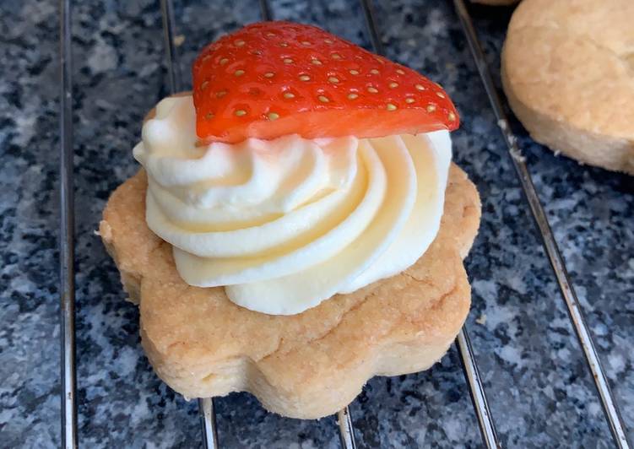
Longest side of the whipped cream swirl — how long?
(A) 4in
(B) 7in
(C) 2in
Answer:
C
